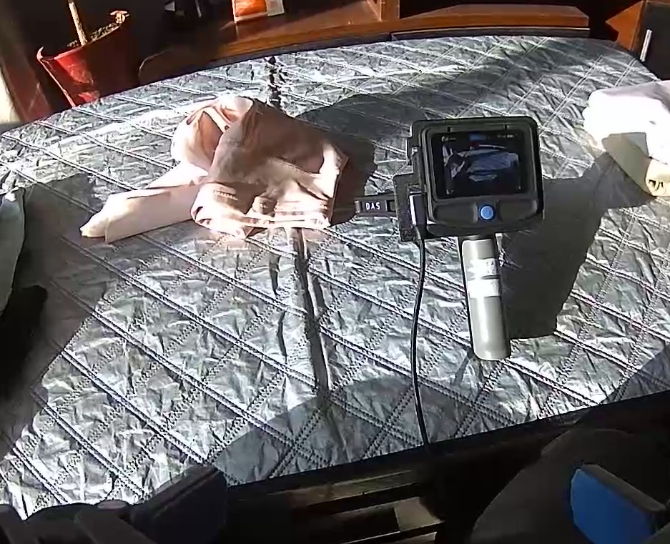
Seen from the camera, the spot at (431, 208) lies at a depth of 39 cm.
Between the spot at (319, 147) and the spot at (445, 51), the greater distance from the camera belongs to the spot at (445, 51).
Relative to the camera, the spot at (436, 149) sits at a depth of 38 cm.
